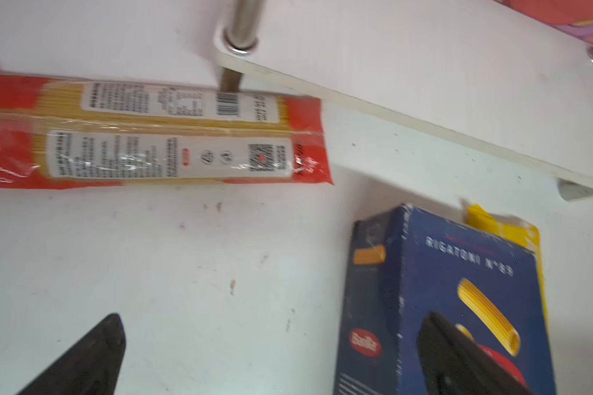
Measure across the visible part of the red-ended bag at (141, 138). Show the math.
Real size ≈ 8.1 cm
Opposite edges: (141, 183), (143, 83)
Size in the image = √((143 − 141)² + (183 − 83)²) = 100 px
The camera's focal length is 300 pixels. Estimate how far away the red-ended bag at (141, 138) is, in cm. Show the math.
Depth = focal length × real size ÷ size in the image = 300 × 8.1 ÷ 100 = 24.3 cm
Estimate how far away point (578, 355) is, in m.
0.321
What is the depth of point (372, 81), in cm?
27.3
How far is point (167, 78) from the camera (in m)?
0.290
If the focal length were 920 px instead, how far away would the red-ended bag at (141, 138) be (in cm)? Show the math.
Depth = focal length × real size ÷ size in the image = 920 × 8.1 ÷ 100 = 74.5 cm
